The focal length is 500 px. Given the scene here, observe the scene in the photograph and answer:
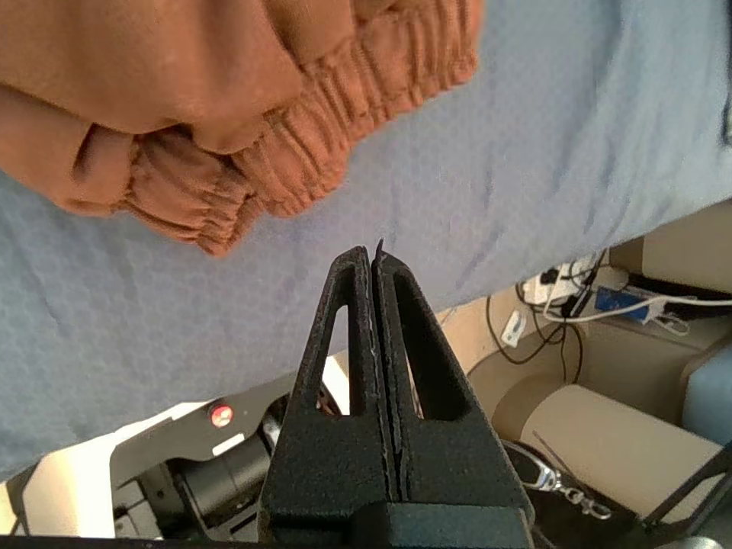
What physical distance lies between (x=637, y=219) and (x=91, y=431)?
0.419 meters

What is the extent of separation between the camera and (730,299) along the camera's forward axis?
3.750 feet

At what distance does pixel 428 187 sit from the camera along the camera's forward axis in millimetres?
251

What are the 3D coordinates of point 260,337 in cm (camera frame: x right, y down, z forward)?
(-5.0, 2.9, 22.9)

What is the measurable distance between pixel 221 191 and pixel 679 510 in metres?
0.401

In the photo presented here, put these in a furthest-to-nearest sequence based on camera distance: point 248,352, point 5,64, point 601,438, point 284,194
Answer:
point 601,438, point 248,352, point 284,194, point 5,64

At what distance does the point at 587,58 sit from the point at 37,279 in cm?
30.4

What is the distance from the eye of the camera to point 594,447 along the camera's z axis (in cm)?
107.3

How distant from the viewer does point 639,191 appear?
0.395 m

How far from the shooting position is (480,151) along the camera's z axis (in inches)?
10.53

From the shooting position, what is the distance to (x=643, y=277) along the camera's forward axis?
1293 millimetres

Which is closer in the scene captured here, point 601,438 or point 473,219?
point 473,219

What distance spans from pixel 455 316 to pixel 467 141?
0.826 m

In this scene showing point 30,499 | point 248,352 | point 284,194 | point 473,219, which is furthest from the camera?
point 30,499

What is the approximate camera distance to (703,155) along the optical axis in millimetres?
437

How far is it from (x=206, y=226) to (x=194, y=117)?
45 mm

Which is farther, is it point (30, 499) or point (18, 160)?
point (30, 499)

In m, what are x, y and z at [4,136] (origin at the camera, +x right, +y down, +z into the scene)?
(-0.099, -0.038, 0.127)

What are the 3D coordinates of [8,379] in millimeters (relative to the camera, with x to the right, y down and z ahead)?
(-130, 38, 169)

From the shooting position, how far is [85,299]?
174 millimetres

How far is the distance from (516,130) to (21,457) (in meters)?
0.287

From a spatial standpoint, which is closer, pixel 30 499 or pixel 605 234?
pixel 605 234

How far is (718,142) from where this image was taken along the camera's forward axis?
44.8 cm
